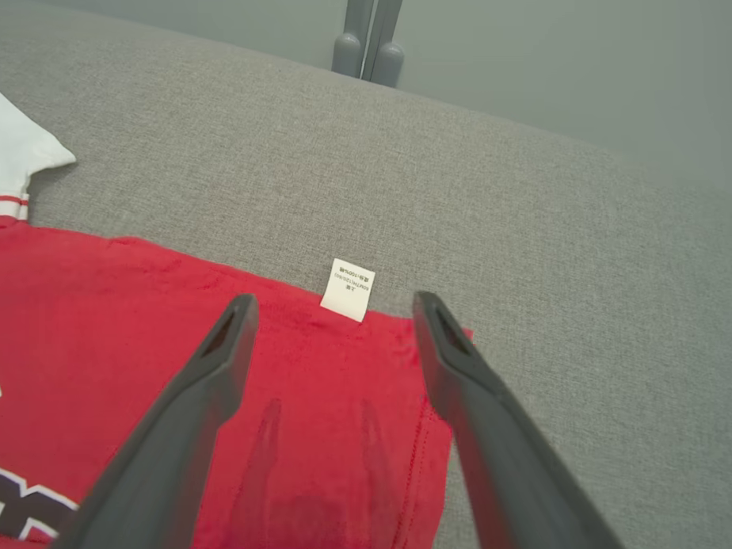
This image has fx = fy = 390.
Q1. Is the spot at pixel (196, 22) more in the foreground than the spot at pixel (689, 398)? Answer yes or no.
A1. no

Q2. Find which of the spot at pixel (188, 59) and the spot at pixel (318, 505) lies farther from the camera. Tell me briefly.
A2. The spot at pixel (188, 59) is farther.

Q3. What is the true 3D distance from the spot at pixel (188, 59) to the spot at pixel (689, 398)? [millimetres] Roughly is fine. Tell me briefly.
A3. It's about 433 mm.

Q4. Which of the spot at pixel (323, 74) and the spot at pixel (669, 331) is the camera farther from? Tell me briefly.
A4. The farther one is the spot at pixel (323, 74).

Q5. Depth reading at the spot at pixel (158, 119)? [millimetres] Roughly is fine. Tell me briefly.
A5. I'd say 266 mm.

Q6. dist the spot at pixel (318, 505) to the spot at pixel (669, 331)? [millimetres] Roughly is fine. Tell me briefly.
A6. Roughly 251 mm in a straight line.

